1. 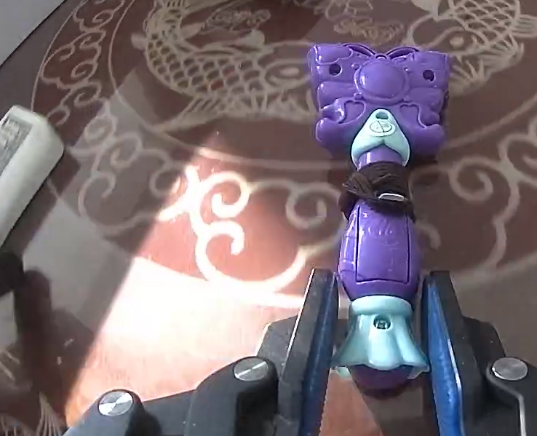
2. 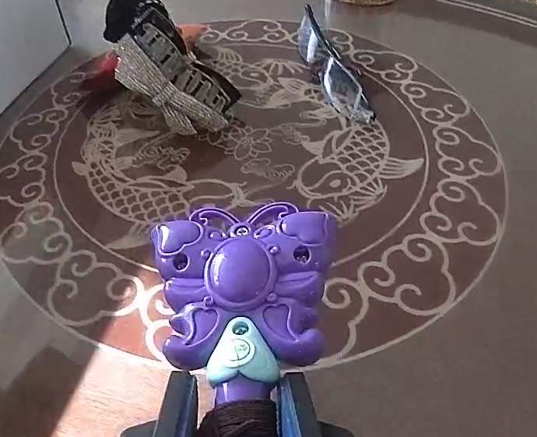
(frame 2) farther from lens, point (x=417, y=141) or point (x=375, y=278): Point (x=417, y=141).
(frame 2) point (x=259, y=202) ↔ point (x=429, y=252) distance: 100 mm.
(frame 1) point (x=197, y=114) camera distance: 186 mm.
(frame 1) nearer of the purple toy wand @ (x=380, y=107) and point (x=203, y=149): The purple toy wand @ (x=380, y=107).
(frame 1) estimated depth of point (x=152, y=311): 145 mm.
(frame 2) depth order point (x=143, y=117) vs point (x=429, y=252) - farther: Point (x=143, y=117).
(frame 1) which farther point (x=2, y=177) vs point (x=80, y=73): Point (x=80, y=73).
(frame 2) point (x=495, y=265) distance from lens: 243 mm.
